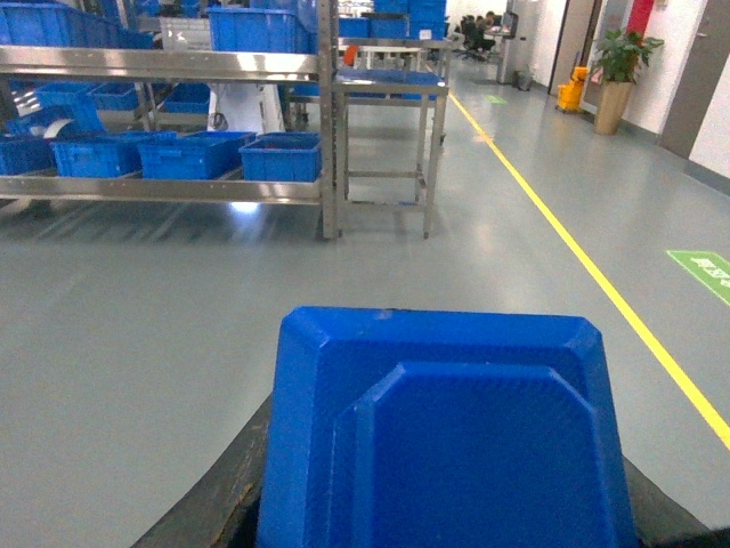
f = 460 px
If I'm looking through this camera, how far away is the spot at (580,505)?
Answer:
0.062 m.
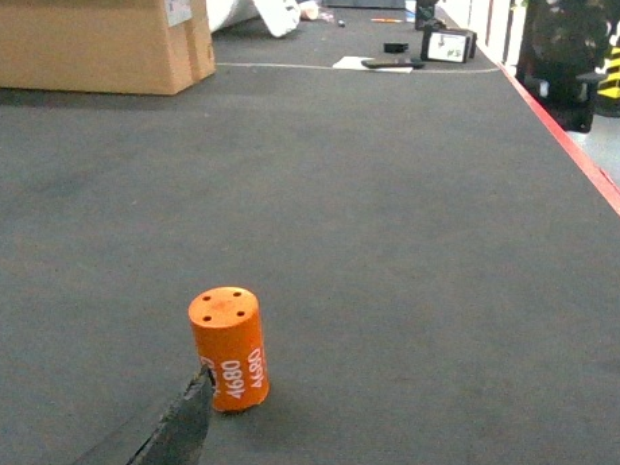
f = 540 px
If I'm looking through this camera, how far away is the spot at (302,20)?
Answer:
2.447 m.
